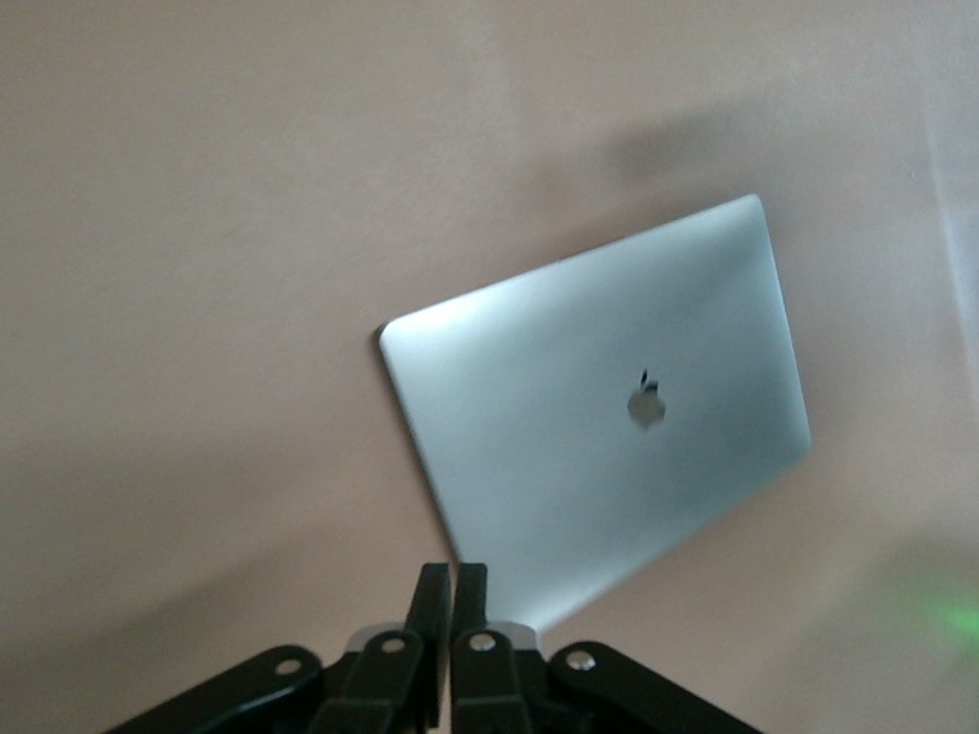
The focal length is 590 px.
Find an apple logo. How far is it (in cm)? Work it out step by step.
Location: (647, 409)
Opposite edges: (639, 422), (658, 383)
Size in the image = sqrt((658 - 639)**2 + (422 - 383)**2) = 43 px
Actual size ~ 3.0 cm
Distance = focal length * actual size / size in the image = 590 * 3.0 / 43 = 41.2 cm
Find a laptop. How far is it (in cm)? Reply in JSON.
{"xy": [600, 398], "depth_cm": 39.0}
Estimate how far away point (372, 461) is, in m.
0.327
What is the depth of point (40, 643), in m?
0.261
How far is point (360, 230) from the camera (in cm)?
31.9
